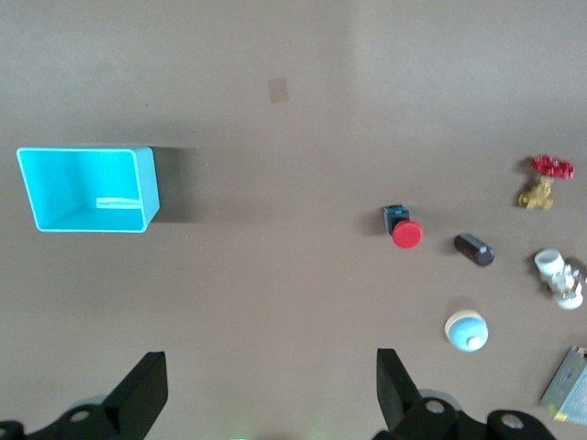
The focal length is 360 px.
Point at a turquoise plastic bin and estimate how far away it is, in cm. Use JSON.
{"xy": [96, 188], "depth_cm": 51.4}
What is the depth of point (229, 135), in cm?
48.4
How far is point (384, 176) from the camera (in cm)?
50.2
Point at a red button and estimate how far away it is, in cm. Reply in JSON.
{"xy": [406, 236], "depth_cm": 45.5}
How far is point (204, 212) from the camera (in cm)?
52.4
